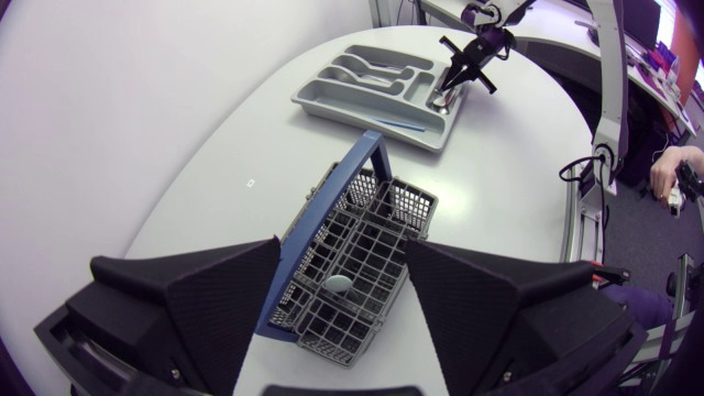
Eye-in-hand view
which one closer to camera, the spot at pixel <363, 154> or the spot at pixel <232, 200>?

spot at pixel <363, 154>

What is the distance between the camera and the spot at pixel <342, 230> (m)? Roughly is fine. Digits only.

0.29

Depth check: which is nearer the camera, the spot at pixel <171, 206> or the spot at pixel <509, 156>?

spot at pixel <509, 156>

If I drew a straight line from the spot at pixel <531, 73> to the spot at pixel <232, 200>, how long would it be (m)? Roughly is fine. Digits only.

0.89

